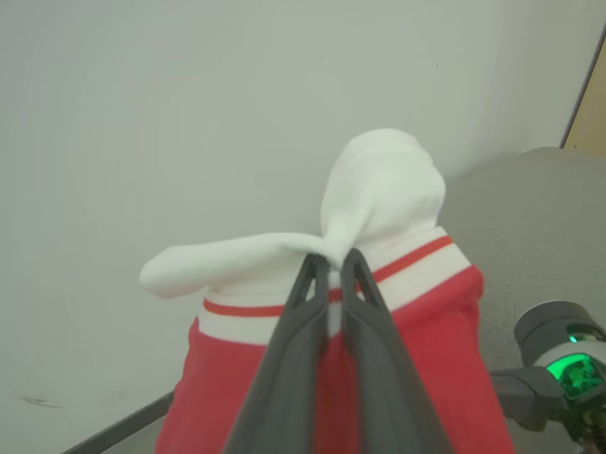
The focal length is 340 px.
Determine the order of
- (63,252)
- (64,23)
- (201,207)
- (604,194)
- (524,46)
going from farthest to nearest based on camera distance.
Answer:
(524,46) > (604,194) > (201,207) > (63,252) > (64,23)

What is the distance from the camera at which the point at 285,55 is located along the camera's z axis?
48.7 centimetres

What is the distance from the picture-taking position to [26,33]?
0.322 meters

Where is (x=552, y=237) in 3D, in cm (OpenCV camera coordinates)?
(41.9, 2.0, 52.5)

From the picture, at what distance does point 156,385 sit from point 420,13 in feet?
2.731

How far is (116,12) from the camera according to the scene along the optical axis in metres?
0.354

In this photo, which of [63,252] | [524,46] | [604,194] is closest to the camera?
[63,252]

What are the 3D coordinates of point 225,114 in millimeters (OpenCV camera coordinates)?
(-107, -158, 475)

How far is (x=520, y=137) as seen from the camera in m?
1.185

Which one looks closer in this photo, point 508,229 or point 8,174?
point 8,174

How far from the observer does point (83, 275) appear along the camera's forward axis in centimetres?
46.1

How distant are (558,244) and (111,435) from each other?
81.1 centimetres

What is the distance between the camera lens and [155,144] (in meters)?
0.440

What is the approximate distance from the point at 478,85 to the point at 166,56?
769mm

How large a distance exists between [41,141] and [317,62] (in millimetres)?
374

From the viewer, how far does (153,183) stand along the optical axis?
0.461 metres

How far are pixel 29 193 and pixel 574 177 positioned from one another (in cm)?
100.4

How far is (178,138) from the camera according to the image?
0.453 meters

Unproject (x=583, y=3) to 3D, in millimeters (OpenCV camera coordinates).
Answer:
(990, -796, 1026)

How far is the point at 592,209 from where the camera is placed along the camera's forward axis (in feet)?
1.966

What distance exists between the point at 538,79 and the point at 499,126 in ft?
0.832

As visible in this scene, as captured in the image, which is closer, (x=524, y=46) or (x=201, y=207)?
(x=201, y=207)

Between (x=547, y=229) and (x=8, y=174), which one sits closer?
(x=8, y=174)
